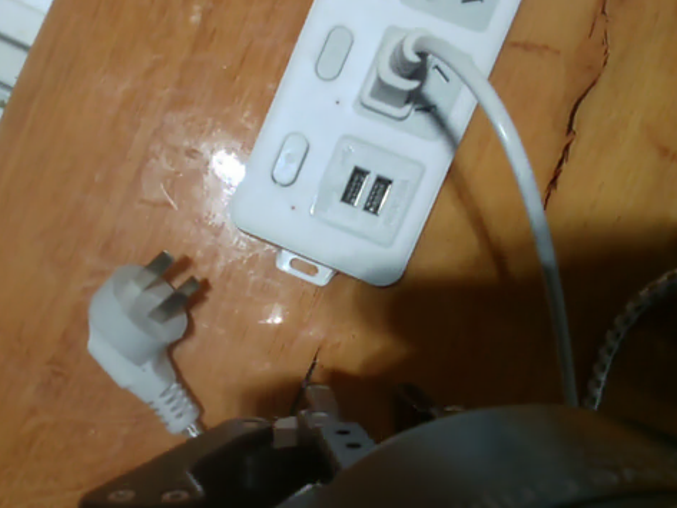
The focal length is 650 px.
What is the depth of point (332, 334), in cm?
27.0
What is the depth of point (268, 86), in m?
0.272
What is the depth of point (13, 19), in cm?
28.5
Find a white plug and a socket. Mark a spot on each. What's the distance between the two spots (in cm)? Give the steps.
White plug: pixel (136, 315), depth ≈ 24.4 cm
Socket: pixel (362, 169), depth ≈ 23.8 cm
Offset across the image ≈ 10.0 cm
Depth offset = 24.4 - 23.8 = 0.6 cm
Total distance = sqrt(offset across the image^2 + depth offset^2) = sqrt(10.0^2 + 0.6^2) = 10.0 cm
